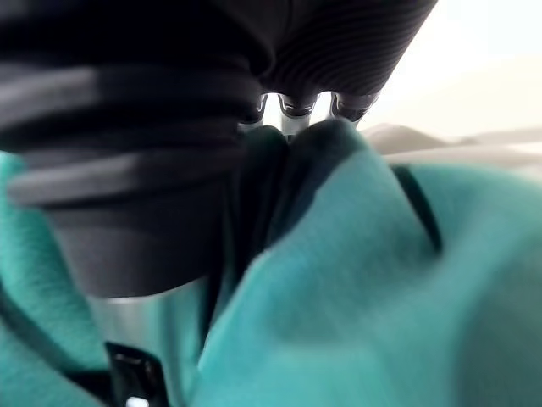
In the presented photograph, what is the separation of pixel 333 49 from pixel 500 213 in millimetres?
81

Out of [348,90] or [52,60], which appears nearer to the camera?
[52,60]

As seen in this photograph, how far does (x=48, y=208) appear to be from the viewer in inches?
2.06

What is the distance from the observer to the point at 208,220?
0.064 meters

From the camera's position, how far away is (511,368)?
66 millimetres

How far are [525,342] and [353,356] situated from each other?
0.047 metres

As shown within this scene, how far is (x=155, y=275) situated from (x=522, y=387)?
9.7 centimetres

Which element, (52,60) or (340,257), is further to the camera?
(340,257)

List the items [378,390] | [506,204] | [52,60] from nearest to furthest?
[52,60] → [378,390] → [506,204]

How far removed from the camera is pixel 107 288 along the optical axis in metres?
0.061

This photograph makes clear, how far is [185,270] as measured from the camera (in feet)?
0.211

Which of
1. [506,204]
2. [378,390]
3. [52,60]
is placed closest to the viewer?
[52,60]

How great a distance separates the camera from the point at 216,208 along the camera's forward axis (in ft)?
0.211

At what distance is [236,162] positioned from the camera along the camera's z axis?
0.064 meters

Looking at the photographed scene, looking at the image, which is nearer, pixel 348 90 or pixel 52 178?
pixel 52 178

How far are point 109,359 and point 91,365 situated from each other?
1.8 centimetres

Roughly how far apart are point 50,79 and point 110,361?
0.225ft

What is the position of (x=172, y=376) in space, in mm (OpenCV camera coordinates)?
(-25, 44, 69)

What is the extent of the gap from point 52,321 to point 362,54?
12.1cm

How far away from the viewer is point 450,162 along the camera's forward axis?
0.350 feet

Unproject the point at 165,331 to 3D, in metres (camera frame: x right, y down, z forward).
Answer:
(-0.025, 0.030, 0.065)

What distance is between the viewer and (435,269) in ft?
0.271

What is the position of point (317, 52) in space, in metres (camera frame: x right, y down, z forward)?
(0.015, -0.046, 0.074)
